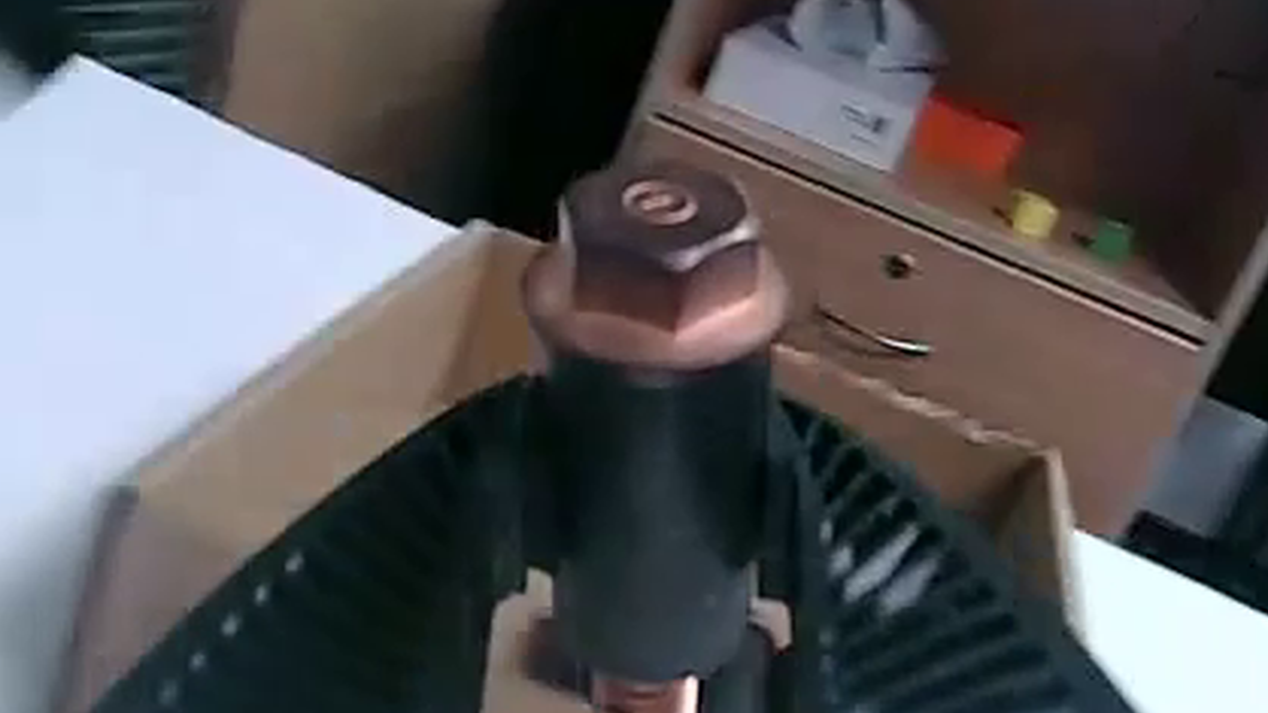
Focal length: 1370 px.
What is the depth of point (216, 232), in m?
0.389
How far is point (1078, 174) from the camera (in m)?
1.213
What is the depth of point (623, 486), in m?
0.120
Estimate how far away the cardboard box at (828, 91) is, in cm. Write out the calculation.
Physical size ≈ 16.0 cm
Edge pixels: (723, 47), (911, 126)
Size in the image = √((911 − 723)² + (126 − 47)²) = 204 px
Depth = focal length × physical size / size in the image = 1370 × 16.0 / 204 = 107.5 cm
